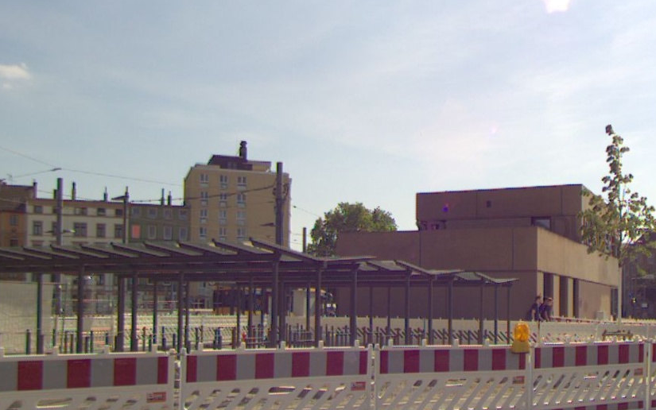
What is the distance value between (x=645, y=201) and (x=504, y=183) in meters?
22.1

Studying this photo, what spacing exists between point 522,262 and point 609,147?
39.0 feet

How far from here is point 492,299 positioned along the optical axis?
31.2 metres

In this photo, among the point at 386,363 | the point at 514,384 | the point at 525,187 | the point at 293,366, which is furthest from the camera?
the point at 525,187

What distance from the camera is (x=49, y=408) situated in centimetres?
1206

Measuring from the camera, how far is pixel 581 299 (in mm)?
39594

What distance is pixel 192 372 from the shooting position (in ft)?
24.9

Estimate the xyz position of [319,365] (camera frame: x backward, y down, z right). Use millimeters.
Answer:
(-8212, 1632, -88)

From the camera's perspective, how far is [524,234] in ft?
101

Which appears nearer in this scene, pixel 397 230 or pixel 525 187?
pixel 397 230

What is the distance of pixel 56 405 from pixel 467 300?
857 inches

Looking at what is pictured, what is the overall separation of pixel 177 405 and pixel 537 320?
62.5 ft

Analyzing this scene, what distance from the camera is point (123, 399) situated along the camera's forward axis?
507 inches

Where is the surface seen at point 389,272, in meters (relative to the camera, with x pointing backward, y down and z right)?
(-20.44, 1.69, 1.62)

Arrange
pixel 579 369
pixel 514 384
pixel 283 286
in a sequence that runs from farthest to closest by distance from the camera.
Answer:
pixel 283 286 > pixel 579 369 > pixel 514 384

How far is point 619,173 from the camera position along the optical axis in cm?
1921

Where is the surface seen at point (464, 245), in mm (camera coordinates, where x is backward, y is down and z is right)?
(-32062, 1616, 5698)

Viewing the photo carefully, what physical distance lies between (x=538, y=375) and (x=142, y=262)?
858cm

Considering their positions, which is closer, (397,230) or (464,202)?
(397,230)

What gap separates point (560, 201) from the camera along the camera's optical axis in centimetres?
3932

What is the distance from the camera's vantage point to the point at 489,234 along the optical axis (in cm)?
3163

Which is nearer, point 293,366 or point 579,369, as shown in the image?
point 293,366

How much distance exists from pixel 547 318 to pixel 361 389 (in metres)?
14.4
